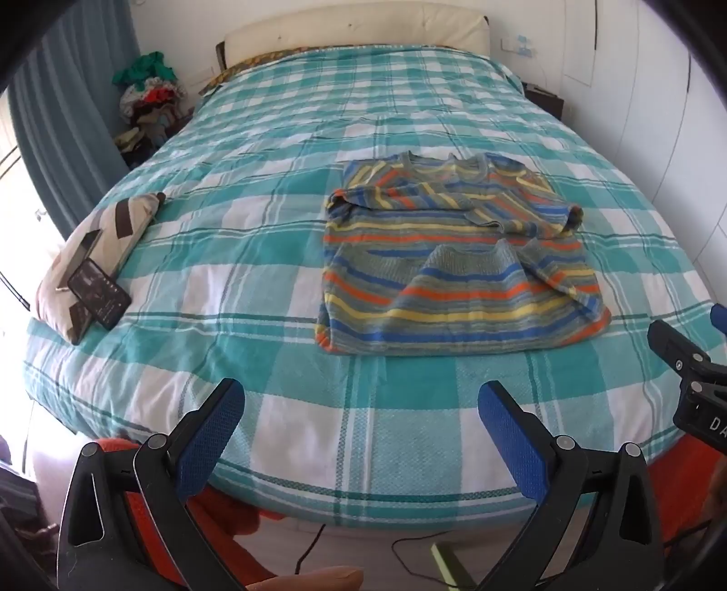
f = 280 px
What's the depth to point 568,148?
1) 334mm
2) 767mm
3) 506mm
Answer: 3)
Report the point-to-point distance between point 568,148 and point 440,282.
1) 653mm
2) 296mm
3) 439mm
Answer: 1)
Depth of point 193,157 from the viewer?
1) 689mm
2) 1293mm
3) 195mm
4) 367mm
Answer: 1)
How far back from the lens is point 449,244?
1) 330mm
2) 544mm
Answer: 1)
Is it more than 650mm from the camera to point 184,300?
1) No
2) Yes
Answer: 1)
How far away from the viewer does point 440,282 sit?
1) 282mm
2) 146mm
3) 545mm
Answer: 1)
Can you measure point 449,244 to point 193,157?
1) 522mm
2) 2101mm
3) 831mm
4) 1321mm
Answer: 3)
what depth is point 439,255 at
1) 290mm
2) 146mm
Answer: 1)
